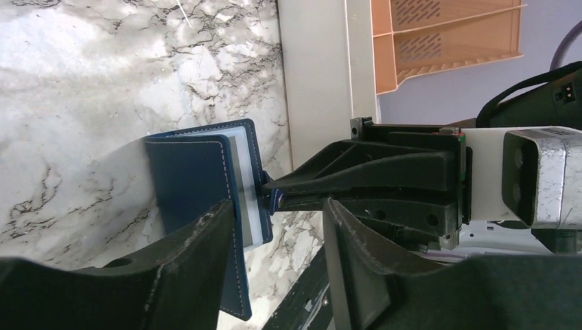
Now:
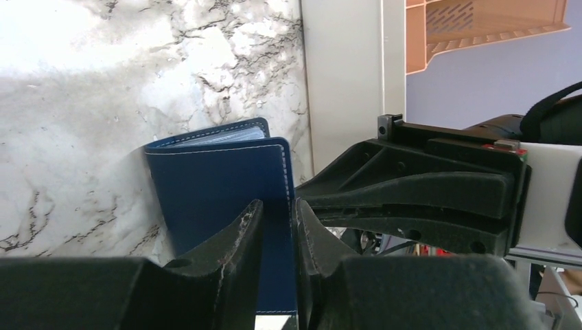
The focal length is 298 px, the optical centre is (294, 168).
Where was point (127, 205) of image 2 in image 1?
[122, 188]
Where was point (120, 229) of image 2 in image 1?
[115, 208]
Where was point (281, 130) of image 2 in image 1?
[261, 139]
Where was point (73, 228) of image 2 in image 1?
[76, 202]
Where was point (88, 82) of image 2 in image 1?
[95, 83]
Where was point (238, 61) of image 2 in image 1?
[223, 75]
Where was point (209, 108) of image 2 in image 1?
[196, 113]
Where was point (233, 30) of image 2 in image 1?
[218, 49]
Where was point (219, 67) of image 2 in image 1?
[205, 79]
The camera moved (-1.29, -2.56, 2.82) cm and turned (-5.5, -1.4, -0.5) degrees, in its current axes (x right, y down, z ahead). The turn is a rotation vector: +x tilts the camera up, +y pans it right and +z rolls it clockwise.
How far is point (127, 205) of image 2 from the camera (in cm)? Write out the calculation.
Same point in image 1: (122, 188)
Lens distortion: small
With the camera's turn undone = (122, 188) rotated by (5.5, 1.4, 0.5) degrees = (132, 158)
Parallax in y = 158 − 205 = -47 px
Pixels from centre = 158 − 168 = -10 px
Depth = (focal length × move down − pixels from centre × move ahead) / parallax = (298 × (-2.56) − (-10) × 2.82) / (-47) = (-762.88 − (-28.2)) / (-47) = -734.68 / (-47) = 15.6 cm
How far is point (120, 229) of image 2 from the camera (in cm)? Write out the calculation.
Same point in image 1: (115, 208)
Lens distortion: small
With the camera's turn undone = (115, 208) rotated by (5.5, 1.4, 0.5) degrees = (126, 177)
Parallax in y = 177 − 229 = -52 px
Pixels from centre = 177 − 168 = 9 px
Depth = (focal length × move down − pixels from centre × move ahead) / parallax = (298 × (-2.56) − 9 × 2.82) / (-52) = (-762.88 − 25.38) / (-52) = -788.26 / (-52) = 15.2 cm
